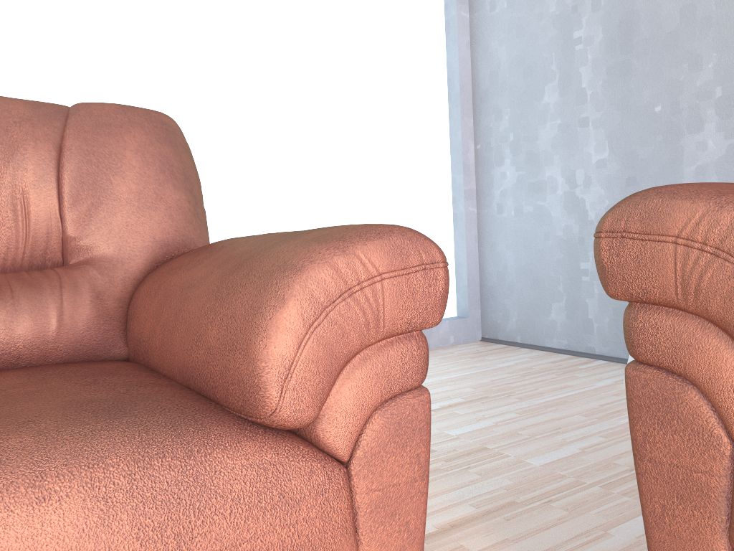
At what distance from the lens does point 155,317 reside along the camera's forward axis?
1.01m

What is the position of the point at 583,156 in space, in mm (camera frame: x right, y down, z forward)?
(986, -544, 2900)

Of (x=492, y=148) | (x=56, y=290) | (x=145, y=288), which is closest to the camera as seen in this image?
(x=56, y=290)

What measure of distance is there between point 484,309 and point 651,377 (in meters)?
2.77

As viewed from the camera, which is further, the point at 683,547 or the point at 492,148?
the point at 492,148

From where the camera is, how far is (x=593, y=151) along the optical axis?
2.85 metres

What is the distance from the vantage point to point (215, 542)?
0.62m

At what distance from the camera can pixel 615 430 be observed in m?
1.89

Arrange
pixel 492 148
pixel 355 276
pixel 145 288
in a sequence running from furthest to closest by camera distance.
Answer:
pixel 492 148
pixel 145 288
pixel 355 276

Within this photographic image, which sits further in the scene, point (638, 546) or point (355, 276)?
point (638, 546)

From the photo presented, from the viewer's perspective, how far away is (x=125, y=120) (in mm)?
1293

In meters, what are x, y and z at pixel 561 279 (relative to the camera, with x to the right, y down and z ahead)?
(0.94, 0.02, 3.05)

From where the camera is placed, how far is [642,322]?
2.52 ft

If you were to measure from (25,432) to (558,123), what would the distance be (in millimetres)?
2816

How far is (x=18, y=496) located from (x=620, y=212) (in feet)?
2.32

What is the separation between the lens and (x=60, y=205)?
1138 millimetres

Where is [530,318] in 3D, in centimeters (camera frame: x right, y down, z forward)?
(83, 22, 324)

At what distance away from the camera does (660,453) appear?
0.76 meters

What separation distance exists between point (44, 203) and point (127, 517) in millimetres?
732

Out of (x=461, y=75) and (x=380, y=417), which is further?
(x=461, y=75)

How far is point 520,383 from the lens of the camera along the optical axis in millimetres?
2522

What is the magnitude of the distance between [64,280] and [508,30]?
277 cm

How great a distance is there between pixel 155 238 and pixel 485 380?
172cm
